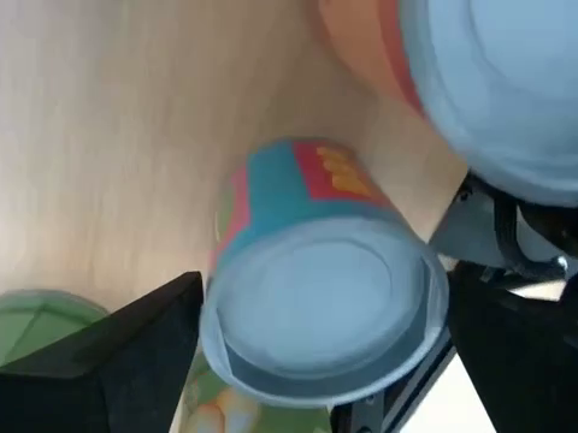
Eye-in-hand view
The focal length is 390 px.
**What is the lateral distance, with direction, from the gripper tips to the green can seen at (17, 325)? Reply in plain English.**
For the green can seen at (17, 325): 10.8 centimeters to the left.

**Measure how far the green can seen at (17, 325) sits above or below the gripper's centerline in the wrist view. Reply in plain English.**
Shift 2.7 centimeters down to line up.

**Along the gripper's pointing direction, would the green can seen at (17, 325) lie beyond a 4.6 centimeters advance? Reply YES or NO.**
NO

